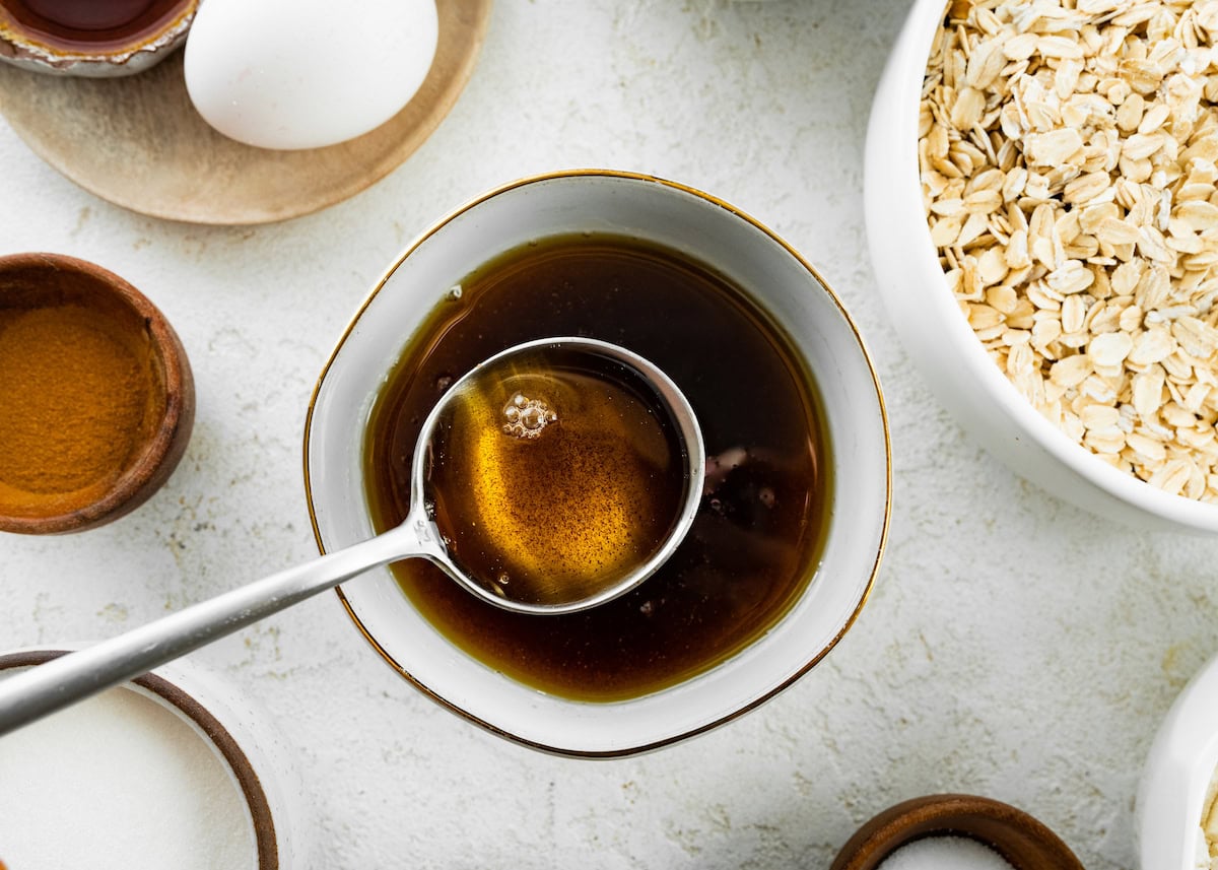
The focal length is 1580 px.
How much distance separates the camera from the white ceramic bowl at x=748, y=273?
about 33.8 centimeters
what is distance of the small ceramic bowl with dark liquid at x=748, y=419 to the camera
about 34.5 centimeters
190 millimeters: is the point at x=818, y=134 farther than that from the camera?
yep
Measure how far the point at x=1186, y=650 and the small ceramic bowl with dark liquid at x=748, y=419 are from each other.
about 13.2 centimeters
